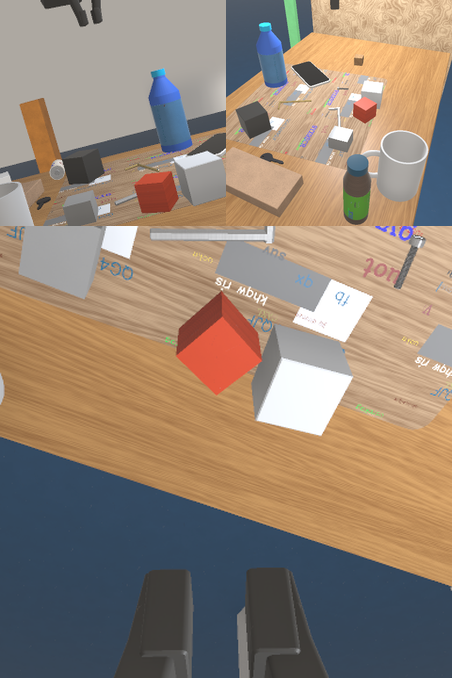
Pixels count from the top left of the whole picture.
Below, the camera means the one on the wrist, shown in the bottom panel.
(1) Lateral offset, tool tip to the block located at (218, 345)?
Solution: 0.4 cm right
(2) Lateral offset, tool tip to the hex key?
Solution: 0.4 cm right
(3) Lateral offset, tool tip to the cube located at (299, 381)?
Solution: 5.6 cm right
(4) Give me the range from the camera to the hex key.
Solution: approximately 29.9 cm
(5) Along the approach vector, what's the offset from the TCP to the cube located at (299, 381)?
Solution: approximately 21.4 cm
(6) How far ahead along the tool axis is the block located at (218, 345) from the TCP?
Solution: approximately 22.5 cm
